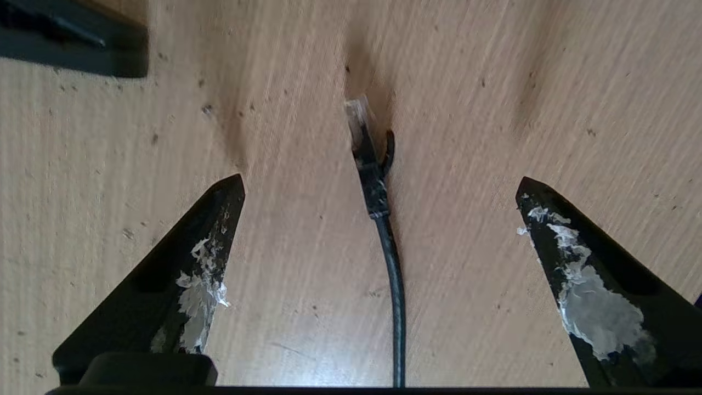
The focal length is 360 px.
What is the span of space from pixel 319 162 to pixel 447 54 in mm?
63

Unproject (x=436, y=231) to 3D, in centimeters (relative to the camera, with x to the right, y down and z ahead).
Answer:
(3.7, 1.3, 15.5)

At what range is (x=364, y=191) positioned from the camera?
0.14 meters

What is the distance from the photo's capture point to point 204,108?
133mm

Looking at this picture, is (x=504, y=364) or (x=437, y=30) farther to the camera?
(x=504, y=364)

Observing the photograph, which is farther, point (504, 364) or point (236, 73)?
point (504, 364)

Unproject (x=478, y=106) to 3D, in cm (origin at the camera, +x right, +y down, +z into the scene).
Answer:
(4.9, -3.7, 13.7)

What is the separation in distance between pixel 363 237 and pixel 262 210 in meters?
0.04

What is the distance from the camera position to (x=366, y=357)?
177 millimetres

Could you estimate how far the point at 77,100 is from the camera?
0.13m

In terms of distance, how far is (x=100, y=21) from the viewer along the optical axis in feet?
0.38

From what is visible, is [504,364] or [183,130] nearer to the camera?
[183,130]

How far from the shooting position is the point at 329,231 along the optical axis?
153 millimetres

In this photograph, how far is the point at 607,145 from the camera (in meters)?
0.14

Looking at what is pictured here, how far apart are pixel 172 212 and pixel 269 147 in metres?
0.05

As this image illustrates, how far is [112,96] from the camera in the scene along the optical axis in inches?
5.10

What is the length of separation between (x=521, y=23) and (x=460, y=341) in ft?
0.46
